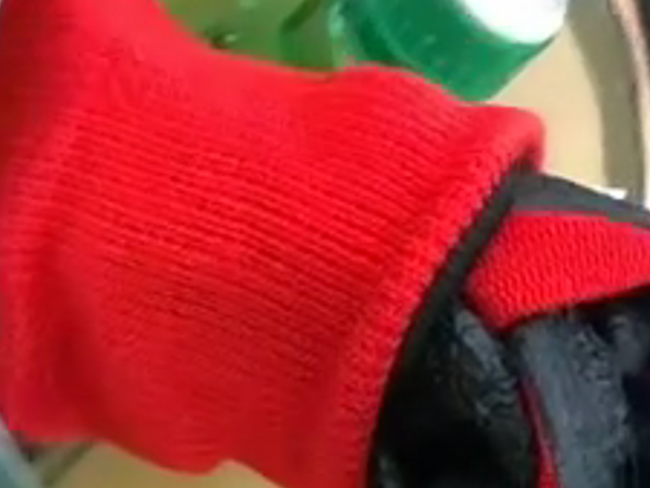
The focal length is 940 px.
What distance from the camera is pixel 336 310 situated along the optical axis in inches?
3.85

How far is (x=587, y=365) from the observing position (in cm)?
9.3

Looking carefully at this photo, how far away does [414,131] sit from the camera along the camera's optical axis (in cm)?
10.2

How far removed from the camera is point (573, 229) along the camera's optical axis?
0.096m

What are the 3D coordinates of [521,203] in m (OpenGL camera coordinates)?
(0.021, 0.004, -0.098)

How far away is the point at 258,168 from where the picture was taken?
0.347ft

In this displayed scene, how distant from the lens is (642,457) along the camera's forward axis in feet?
0.314

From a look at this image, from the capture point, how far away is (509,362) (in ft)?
0.302

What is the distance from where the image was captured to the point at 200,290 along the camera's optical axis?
0.346 ft

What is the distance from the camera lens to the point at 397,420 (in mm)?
97

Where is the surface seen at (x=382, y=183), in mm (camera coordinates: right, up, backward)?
(6, 6, -99)

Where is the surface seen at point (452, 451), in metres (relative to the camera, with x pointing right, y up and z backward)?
(0.013, -0.022, -0.095)
